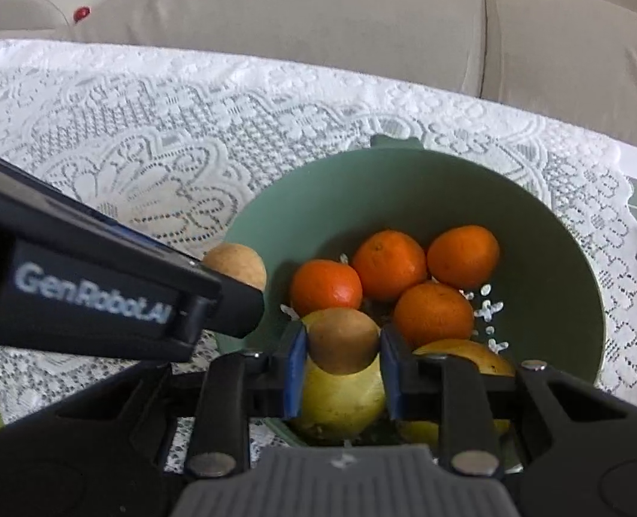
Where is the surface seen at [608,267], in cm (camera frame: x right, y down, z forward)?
(23.3, 1.1, 30.9)

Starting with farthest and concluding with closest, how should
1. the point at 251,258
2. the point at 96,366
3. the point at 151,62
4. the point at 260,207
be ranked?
1. the point at 151,62
2. the point at 96,366
3. the point at 260,207
4. the point at 251,258

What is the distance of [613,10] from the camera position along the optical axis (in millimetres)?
690

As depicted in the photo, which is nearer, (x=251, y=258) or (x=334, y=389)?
(x=251, y=258)

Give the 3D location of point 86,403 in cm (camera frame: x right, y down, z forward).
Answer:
(-4.4, 2.8, 7.4)

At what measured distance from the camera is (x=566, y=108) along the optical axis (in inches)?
18.55

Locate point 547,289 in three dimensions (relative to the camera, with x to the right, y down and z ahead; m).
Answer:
(0.133, 0.020, 0.238)

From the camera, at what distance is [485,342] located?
272mm

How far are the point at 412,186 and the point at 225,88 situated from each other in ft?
0.929

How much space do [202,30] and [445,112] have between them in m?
0.379

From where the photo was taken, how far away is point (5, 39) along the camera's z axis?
61.4 centimetres

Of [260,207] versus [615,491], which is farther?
[260,207]

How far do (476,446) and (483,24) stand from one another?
2.425 feet

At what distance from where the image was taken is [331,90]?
0.457 meters

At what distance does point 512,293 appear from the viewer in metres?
0.267

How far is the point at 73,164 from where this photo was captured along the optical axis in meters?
0.387

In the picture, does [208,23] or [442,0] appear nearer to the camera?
[208,23]

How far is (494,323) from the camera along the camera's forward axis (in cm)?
27.6

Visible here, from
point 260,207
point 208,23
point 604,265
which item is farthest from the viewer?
point 208,23

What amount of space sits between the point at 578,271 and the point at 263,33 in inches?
20.24

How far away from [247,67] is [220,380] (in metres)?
0.476

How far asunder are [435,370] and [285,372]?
34 mm

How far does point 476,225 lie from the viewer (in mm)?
271
